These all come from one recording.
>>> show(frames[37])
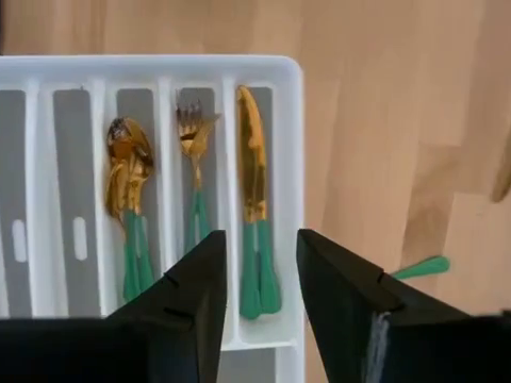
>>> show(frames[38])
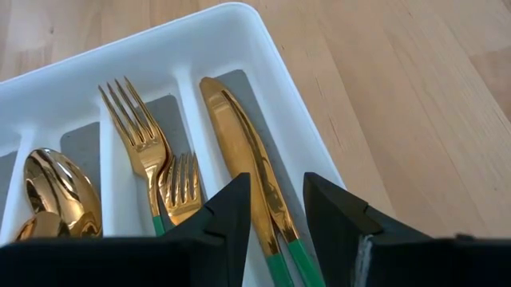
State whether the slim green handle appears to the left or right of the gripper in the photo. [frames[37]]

Right.

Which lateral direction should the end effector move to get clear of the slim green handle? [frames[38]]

Right.

